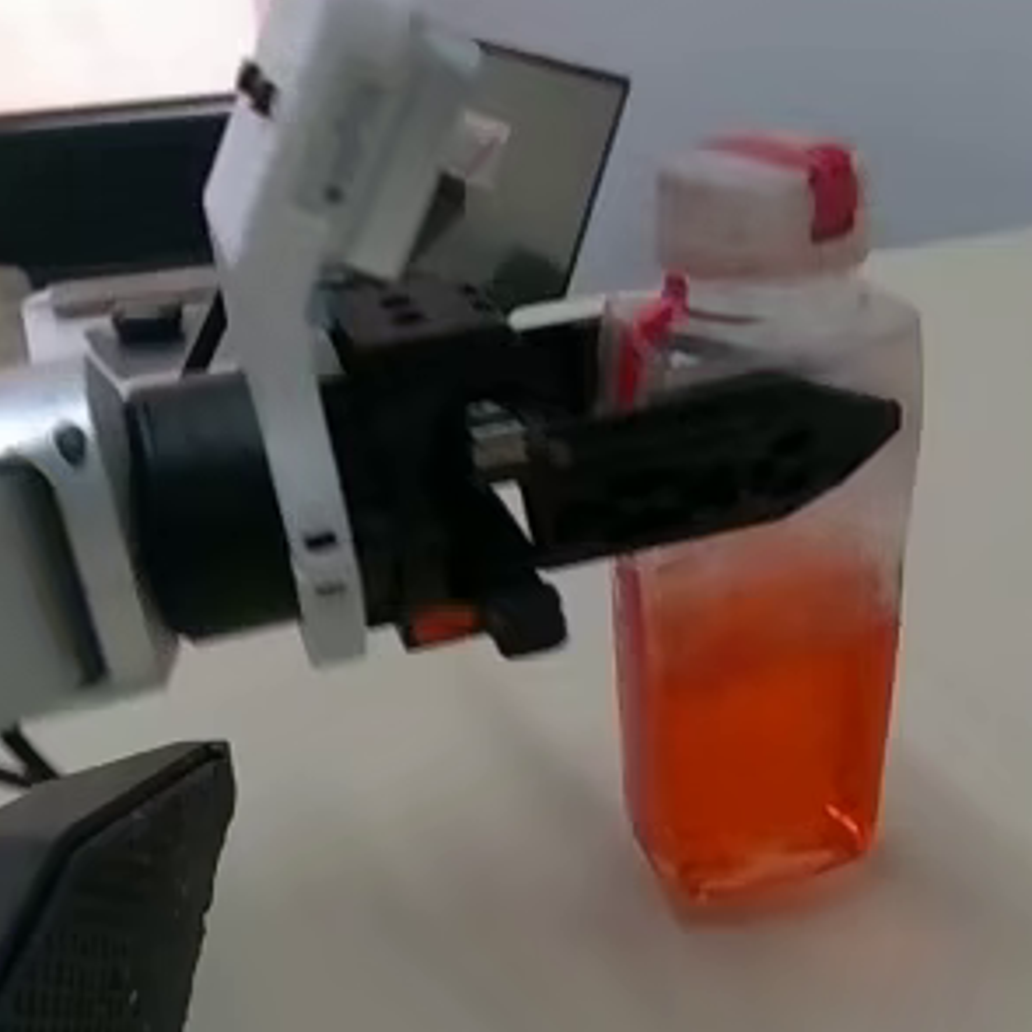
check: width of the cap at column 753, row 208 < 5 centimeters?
yes
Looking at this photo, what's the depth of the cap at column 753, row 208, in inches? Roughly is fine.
10 inches.
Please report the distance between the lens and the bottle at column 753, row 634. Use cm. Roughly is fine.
Depth: 29 centimeters.
